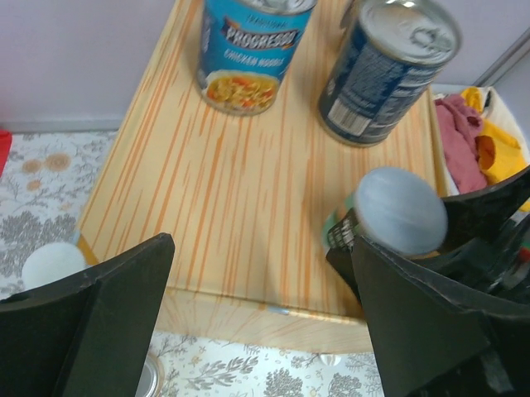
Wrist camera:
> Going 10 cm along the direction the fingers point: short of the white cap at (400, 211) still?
no
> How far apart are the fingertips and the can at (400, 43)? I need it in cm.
19.2 cm
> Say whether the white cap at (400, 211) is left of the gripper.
no
